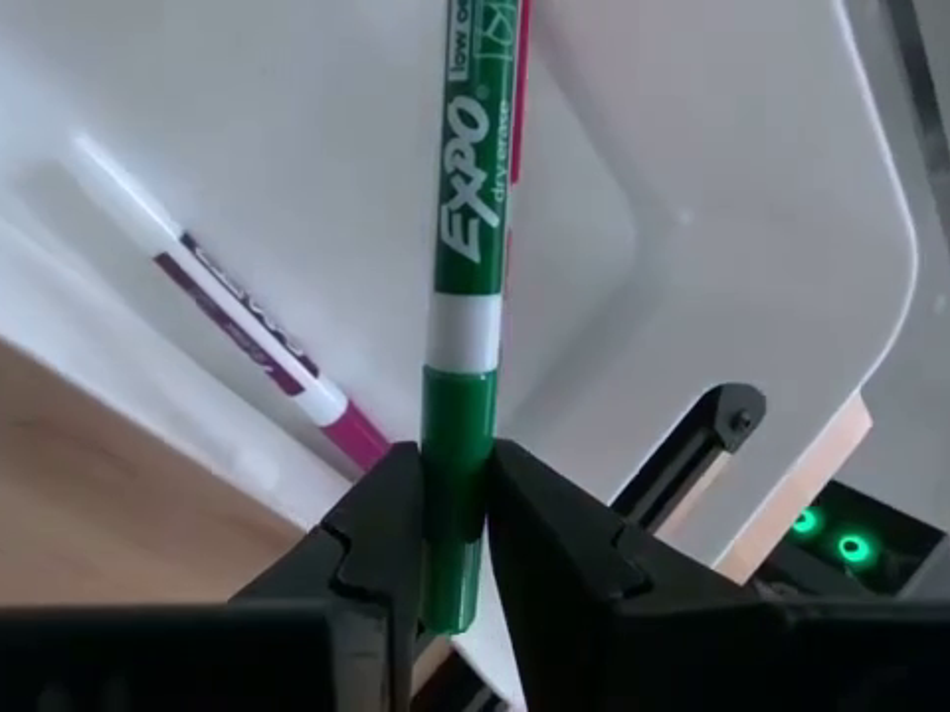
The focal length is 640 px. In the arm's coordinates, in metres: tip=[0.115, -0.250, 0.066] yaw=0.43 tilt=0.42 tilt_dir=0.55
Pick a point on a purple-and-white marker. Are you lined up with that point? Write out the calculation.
Purple-and-white marker: pixel (250, 327)
Spot straight below the gripper: (323, 345)
Offset right in the image: about -0.019 m
Offset up in the image: about 0.007 m
Image right, in the arm's axes = (cos(yaw), sin(yaw)) = (cos(0.43), sin(0.43)) = (0.909, 0.417)
Image up, in the arm's axes = (-sin(yaw), cos(yaw)) = (-0.417, 0.909)
Move = offset right * image right + offset up * image up = -0.019 * (0.909, 0.417) + 0.007 * (-0.417, 0.909) = (-0.020, -0.002) m
Goal = tip + move = (0.115, -0.250) + (-0.020, -0.002) = (0.095, -0.252) m
Length of the move = sqrt((-0.020)^2 + (-0.002)^2) = 0.02010 m
Lined up (within 0.02 m)? 0.02010 >= 0.02, so no
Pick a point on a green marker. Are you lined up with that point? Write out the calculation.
Green marker: pixel (460, 297)
Spot straight below the gripper: (323, 345)
Offset right in the image: about -0.006 m, ignoring height (the point only appears right of the landing spot because of the viewpoint)
Offset up in the image: about 0.032 m
Image right, in the arm's axes = (cos(yaw), sin(yaw)) = (cos(0.43), sin(0.43)) = (0.909, 0.417)
Image up, in the arm's axes = (-sin(yaw), cos(yaw)) = (-0.417, 0.909)
Move = offset right * image right + offset up * image up = -0.006 * (0.909, 0.417) + 0.032 * (-0.417, 0.909) = (-0.019, 0.027) m
Goal = tip + move = (0.115, -0.250) + (-0.019, 0.027) = (0.096, -0.223) m
Length of the move = sqrt((-0.019)^2 + 0.027^2) = 0.033 m
Lined up (within 0.02 m)? 0.033 >= 0.02, so no
